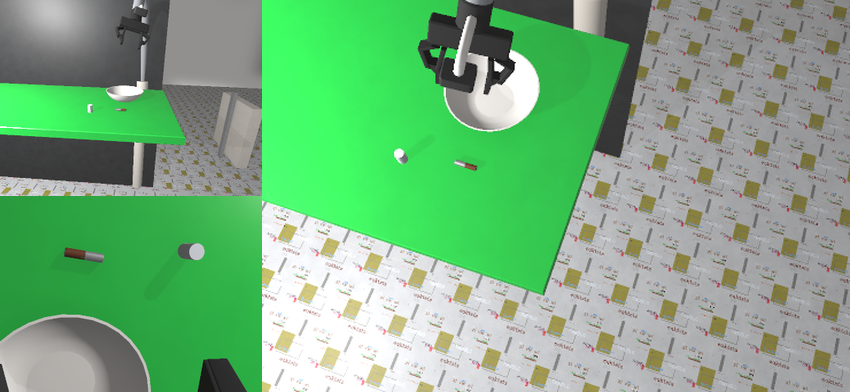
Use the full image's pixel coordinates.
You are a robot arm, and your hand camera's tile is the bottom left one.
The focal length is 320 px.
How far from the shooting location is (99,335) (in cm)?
35.8

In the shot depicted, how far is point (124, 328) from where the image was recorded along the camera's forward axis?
1.286 ft

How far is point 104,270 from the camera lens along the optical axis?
1.222 ft

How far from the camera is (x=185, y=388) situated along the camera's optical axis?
1.415 feet

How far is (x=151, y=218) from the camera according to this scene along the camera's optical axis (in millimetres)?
380

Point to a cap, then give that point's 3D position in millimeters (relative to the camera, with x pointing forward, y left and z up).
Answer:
(191, 251), at (369, -68, 49)

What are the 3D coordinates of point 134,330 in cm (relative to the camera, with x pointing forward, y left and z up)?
(39.6, -0.4, -4.5)

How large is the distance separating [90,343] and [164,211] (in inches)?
7.01

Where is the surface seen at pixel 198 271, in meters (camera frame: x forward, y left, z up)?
(0.410, -0.084, 0.029)

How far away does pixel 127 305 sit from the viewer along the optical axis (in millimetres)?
388

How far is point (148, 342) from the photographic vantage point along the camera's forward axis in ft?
1.327

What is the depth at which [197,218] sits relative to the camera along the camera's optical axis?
39.7cm

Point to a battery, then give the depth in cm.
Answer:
[84,254], 35.2 cm
